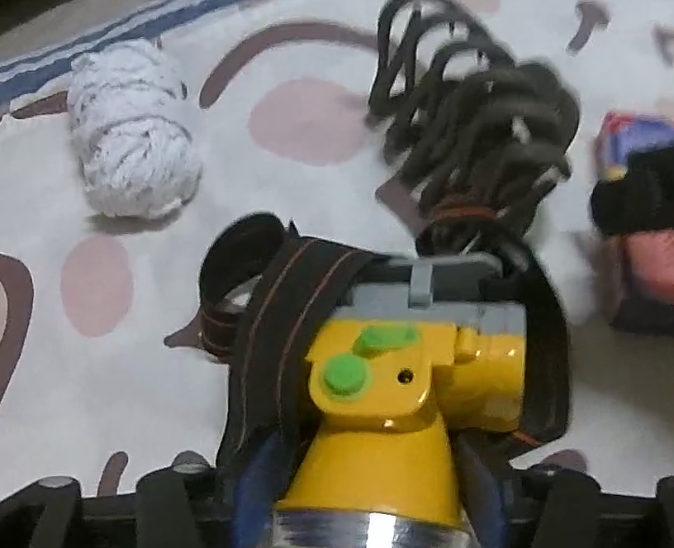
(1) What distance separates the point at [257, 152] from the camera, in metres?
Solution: 0.238 metres
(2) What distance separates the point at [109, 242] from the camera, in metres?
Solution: 0.223 metres
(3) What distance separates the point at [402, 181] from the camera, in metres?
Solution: 0.224 metres
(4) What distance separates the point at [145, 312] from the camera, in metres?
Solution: 0.204 metres
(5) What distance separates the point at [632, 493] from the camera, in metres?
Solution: 0.152 metres
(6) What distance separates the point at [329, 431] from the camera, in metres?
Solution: 0.130 metres
